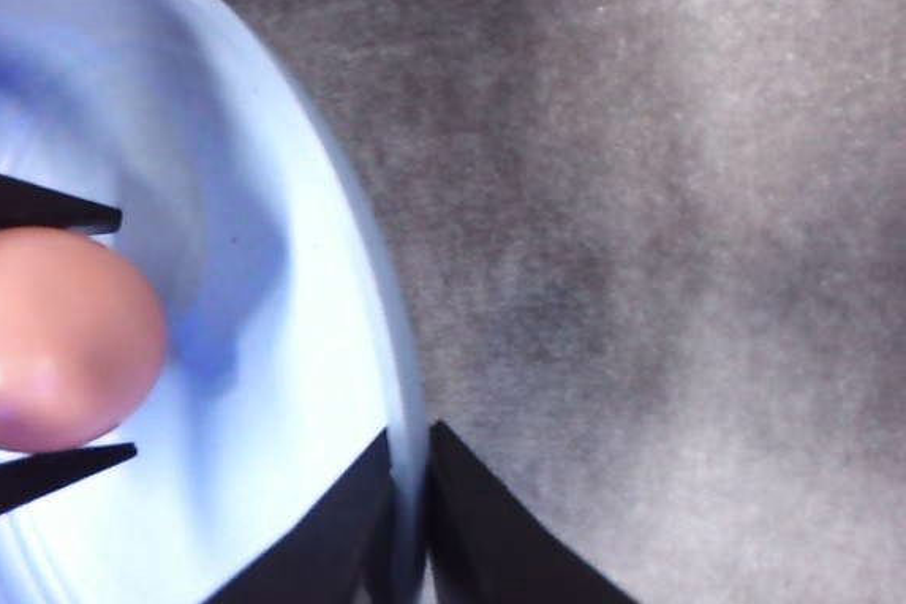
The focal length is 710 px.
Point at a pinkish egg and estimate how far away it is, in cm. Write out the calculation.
Position in the image: (32, 329)
Edge pixels: (33, 228), (33, 451)
Size in pixels = 451 - 228 = 223 px
Actual size ~ 4.3 cm
Depth = focal length * actual size / size in pixels = 710 * 4.3 / 223 = 13.7 cm
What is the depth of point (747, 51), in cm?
14.5
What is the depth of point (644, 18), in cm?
15.6
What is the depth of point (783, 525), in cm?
14.2
